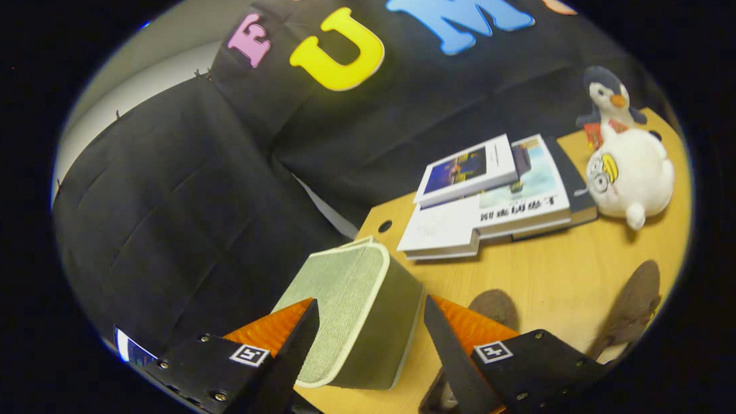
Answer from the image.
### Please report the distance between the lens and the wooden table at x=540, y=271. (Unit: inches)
About 9.6 inches

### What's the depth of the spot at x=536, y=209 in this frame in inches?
About 10.1 inches

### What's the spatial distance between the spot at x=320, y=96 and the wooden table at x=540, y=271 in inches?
About 34.7 inches

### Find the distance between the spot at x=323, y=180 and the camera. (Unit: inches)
About 40.9 inches

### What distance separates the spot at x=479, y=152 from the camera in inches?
About 17.8 inches

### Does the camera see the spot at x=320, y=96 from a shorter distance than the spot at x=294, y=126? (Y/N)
Y

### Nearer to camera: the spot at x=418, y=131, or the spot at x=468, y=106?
The spot at x=468, y=106

